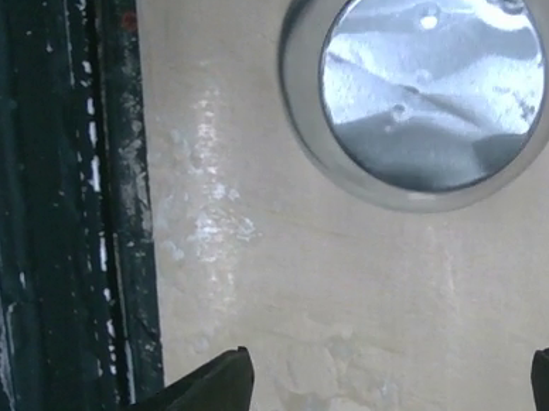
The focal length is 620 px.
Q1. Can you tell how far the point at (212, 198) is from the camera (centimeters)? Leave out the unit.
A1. 35.2

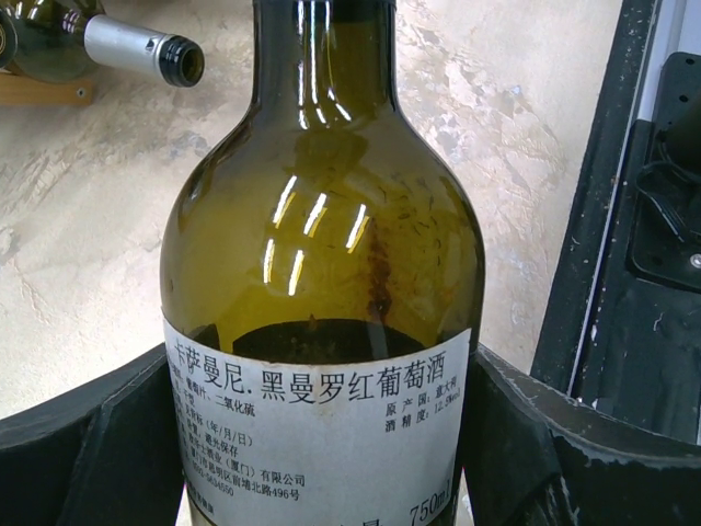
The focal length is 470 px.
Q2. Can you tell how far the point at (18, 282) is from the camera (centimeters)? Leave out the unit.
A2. 31.7

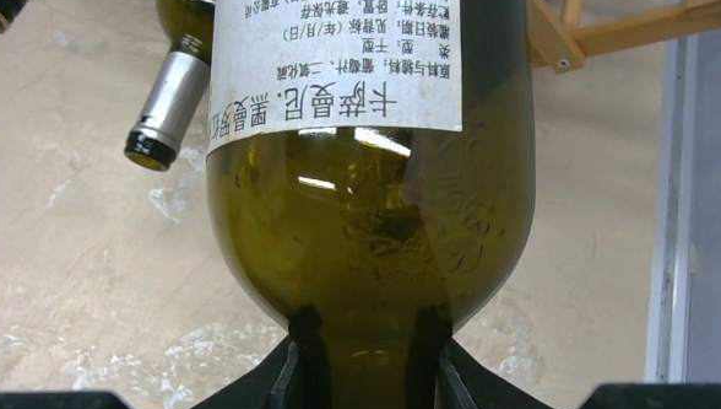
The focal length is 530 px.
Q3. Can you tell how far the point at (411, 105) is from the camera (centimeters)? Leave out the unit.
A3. 9.0

